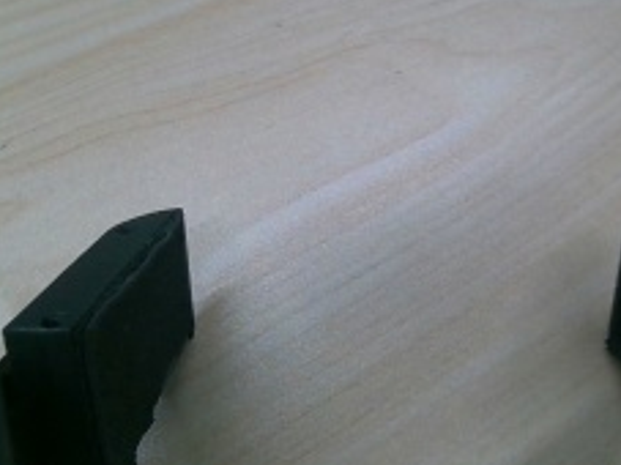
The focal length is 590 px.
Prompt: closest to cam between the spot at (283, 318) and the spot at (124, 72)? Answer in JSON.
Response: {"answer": "spot at (283, 318)"}

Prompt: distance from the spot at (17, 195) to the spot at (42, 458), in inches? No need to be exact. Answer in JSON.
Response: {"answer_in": 3}

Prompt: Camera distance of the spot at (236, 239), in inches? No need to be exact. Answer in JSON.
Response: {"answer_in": 5}

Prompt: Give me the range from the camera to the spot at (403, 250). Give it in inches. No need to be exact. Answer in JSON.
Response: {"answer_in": 4}

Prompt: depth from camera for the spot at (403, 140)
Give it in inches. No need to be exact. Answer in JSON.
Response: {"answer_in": 5}

